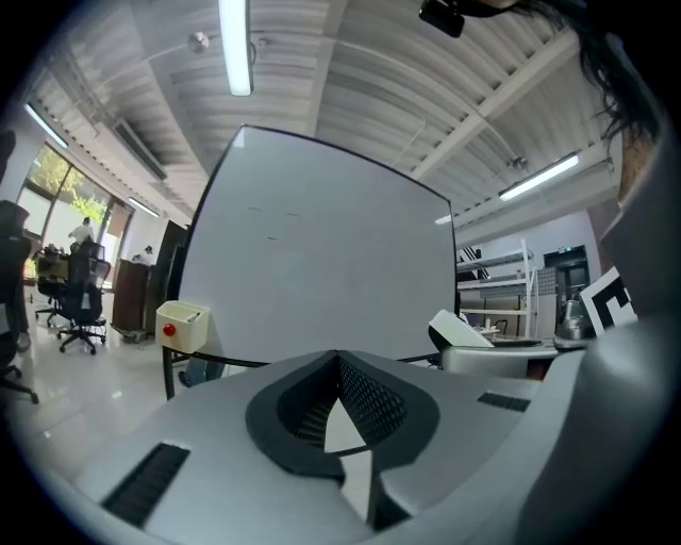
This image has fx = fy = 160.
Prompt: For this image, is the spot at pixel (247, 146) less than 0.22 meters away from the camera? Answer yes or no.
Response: No

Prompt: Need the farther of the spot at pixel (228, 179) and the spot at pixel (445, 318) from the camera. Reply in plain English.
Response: The spot at pixel (228, 179) is further.

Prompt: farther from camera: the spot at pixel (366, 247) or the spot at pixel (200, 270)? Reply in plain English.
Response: The spot at pixel (366, 247) is the farther one.

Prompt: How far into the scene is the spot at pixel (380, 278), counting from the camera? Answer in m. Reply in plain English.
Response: The spot at pixel (380, 278) sits about 0.587 meters away.

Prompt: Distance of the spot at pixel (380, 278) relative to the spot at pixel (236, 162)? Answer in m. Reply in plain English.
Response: 0.684 meters

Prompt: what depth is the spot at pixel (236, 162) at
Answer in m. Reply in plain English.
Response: Depth: 0.453 meters.

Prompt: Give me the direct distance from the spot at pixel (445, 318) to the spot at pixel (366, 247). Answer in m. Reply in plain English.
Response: About 0.455 meters.

